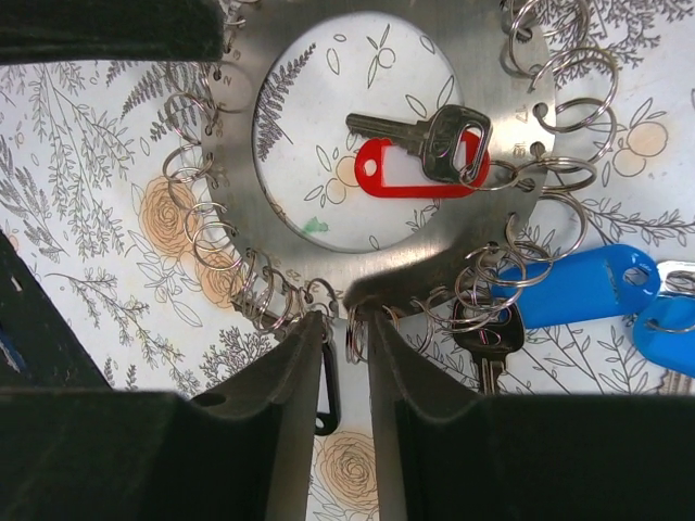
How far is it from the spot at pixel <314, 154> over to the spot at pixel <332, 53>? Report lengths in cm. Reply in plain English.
Approximately 3.7 centimetres.
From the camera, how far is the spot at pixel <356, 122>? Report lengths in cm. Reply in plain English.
Around 15.6 centimetres.
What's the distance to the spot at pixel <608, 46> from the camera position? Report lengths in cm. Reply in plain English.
Looks like 12.2 centimetres.
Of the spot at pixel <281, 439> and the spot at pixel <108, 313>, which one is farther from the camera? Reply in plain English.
the spot at pixel <108, 313>
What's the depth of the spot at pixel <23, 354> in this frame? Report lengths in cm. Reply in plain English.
About 28.7 centimetres.
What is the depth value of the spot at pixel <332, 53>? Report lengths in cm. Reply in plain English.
I'd estimate 15.8 centimetres.
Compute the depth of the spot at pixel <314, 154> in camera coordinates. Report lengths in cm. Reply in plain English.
I'd say 16.8 centimetres.
